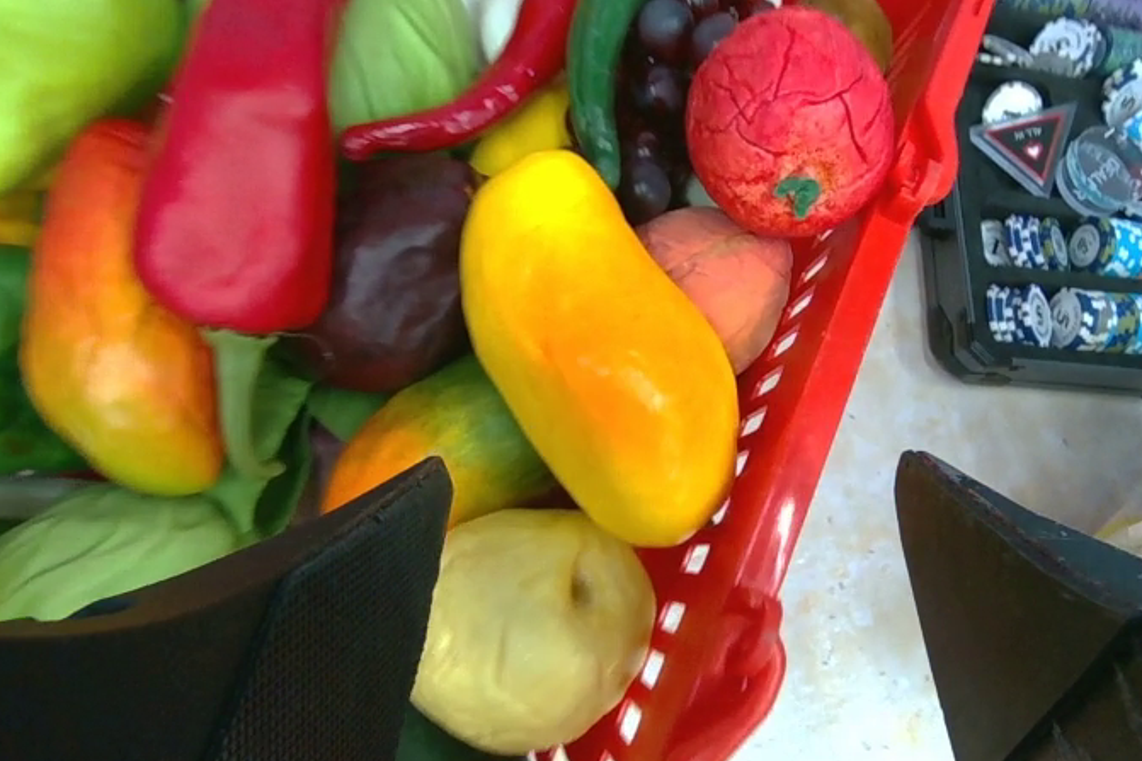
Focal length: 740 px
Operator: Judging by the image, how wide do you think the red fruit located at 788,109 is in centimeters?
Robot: Approximately 6.5 cm.
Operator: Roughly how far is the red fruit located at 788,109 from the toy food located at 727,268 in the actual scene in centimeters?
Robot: Approximately 5.7 cm.
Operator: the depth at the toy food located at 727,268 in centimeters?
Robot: Approximately 24.0 cm.
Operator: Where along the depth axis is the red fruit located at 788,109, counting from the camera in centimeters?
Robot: Approximately 20.0 cm.
